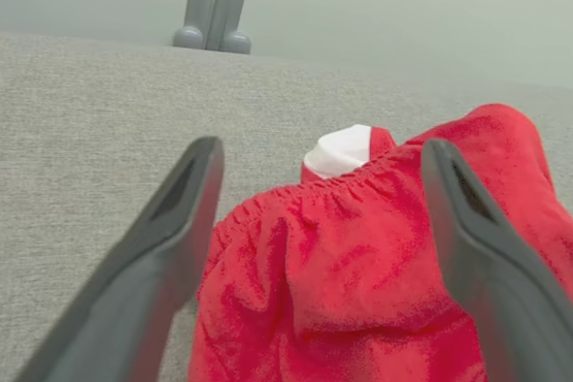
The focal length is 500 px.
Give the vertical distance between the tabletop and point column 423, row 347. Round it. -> 7 centimeters
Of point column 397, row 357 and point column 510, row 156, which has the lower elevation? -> point column 397, row 357
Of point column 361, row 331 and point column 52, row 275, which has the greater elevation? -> point column 361, row 331
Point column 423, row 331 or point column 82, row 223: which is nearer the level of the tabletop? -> point column 82, row 223
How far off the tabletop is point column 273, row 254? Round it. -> 6 centimeters
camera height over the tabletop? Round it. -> 19 centimeters
